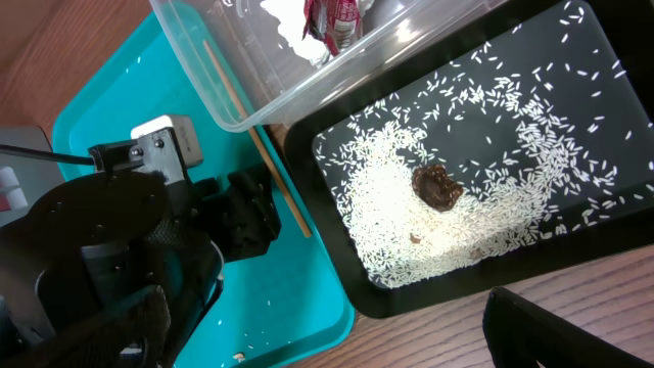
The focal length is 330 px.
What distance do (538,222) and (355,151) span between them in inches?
6.46

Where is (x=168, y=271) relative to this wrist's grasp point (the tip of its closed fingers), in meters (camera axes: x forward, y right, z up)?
(0.071, -0.078, -0.010)

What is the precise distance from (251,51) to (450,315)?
12.69 inches

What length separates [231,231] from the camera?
0.27m

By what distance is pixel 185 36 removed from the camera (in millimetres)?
268

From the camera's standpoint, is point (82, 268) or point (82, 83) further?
point (82, 83)

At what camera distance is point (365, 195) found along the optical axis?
1.039 feet

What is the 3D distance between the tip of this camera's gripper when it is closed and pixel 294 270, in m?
0.27

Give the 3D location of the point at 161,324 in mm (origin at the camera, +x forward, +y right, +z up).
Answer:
(93, -46, -40)

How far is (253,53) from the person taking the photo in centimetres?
34.1

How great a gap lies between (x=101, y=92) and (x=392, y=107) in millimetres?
376

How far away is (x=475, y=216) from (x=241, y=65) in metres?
0.27

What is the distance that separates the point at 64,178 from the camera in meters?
0.46

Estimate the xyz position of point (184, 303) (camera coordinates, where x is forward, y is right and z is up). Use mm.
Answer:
(203, -86, -74)

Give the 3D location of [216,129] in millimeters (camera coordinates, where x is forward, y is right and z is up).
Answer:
(371, -121, 60)

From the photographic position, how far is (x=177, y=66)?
0.38 meters

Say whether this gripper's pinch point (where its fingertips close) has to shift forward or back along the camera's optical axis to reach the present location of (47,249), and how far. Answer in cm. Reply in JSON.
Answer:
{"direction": "forward", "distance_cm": 3.5}

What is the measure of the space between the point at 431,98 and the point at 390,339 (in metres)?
0.23

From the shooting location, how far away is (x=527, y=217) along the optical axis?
0.27 m

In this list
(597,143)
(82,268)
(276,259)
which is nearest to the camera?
(82,268)

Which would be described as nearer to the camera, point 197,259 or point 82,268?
point 82,268

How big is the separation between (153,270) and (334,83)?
0.567ft

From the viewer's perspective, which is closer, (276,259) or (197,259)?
(197,259)

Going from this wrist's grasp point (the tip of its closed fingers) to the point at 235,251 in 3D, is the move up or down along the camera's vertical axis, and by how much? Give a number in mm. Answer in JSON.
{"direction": "down", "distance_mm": 22}

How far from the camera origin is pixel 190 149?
0.25 meters

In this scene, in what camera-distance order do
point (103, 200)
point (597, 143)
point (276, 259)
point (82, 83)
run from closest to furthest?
point (103, 200), point (597, 143), point (276, 259), point (82, 83)

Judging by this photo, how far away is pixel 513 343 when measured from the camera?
0.265ft
